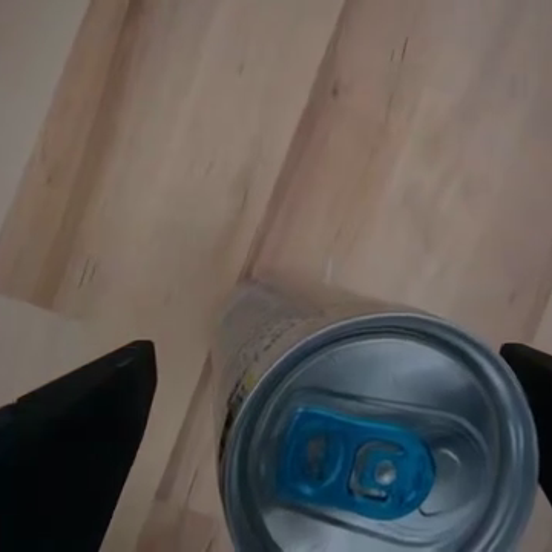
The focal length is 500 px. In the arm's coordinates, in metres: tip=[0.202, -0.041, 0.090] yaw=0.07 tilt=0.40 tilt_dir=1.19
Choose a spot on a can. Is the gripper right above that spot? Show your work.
Can: at (377, 436)
Where the gripper would land: (267, 328)
Offset right in the picture ≈ 0.000 m
Offset up in the picture ≈ -0.007 m
Picture right, in the arm's axes = (cos(yaw), sin(yaw)) = (cos(0.07), sin(0.07)) = (0.998, 0.070)
Picture up, in the arm's axes = (-sin(yaw), cos(yaw)) = (-0.070, 0.998)
Move = offset right · picture right + offset up · picture up = 0.000 · (0.998, 0.070) + (-0.007) · (-0.070, 0.998) = (0.000, -0.007) m
New position = tip + move = (0.202, -0.041) + (0.000, -0.007) = (0.202, -0.048) m
Length of the move = √(0.000² + (-0.007)²) = 0.007 m
Lined up (within 0.02 m)? 0.007 < 0.02, so yes
